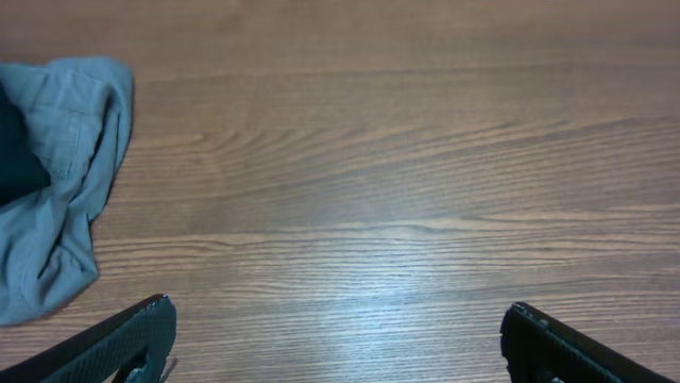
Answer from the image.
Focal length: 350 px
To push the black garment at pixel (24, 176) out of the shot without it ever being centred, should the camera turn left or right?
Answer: right
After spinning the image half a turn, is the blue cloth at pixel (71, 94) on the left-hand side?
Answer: no
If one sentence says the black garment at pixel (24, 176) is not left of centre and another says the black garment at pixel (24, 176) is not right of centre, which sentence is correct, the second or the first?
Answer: the second
